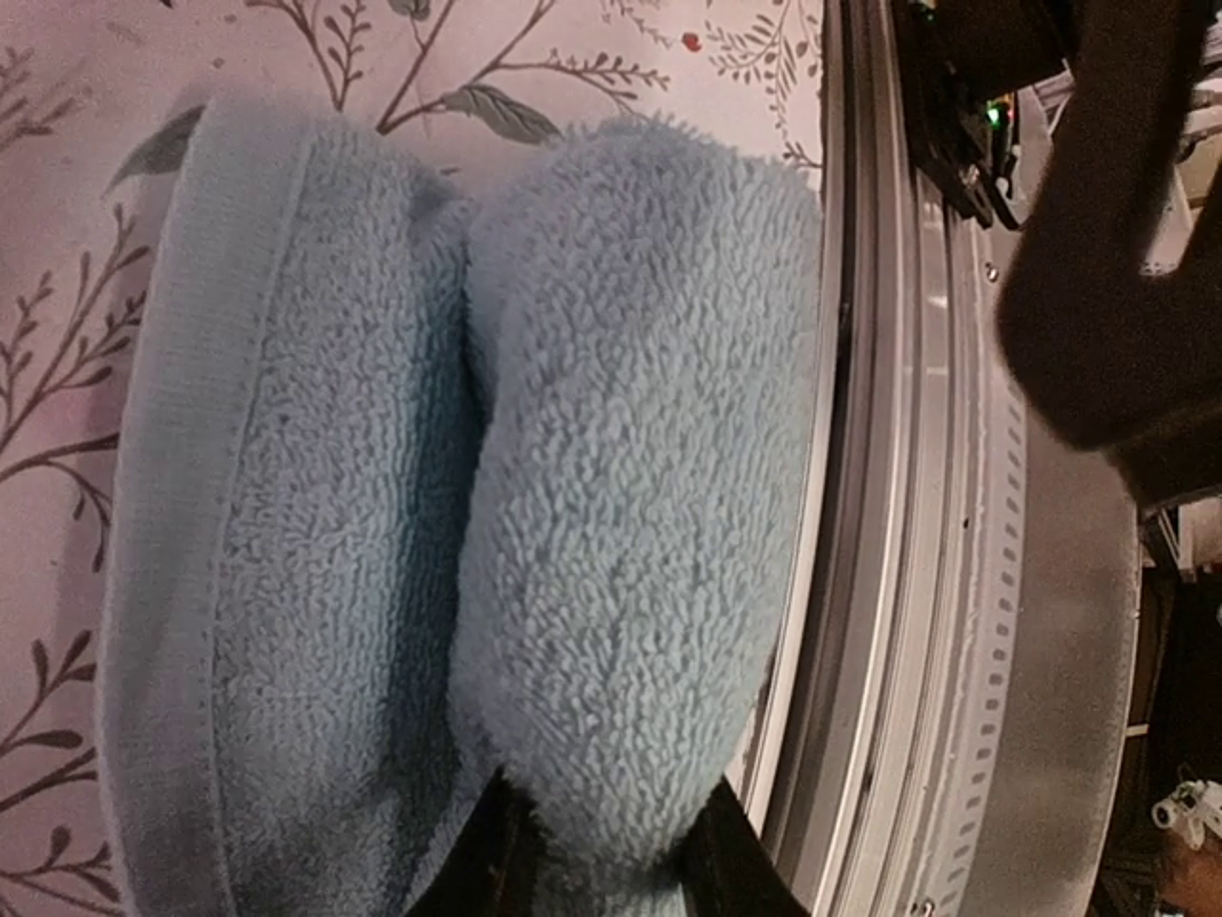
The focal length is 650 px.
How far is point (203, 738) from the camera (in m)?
0.068
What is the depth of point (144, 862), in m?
0.061
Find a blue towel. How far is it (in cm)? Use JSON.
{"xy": [642, 277], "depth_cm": 7.2}
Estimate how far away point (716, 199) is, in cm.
7.4
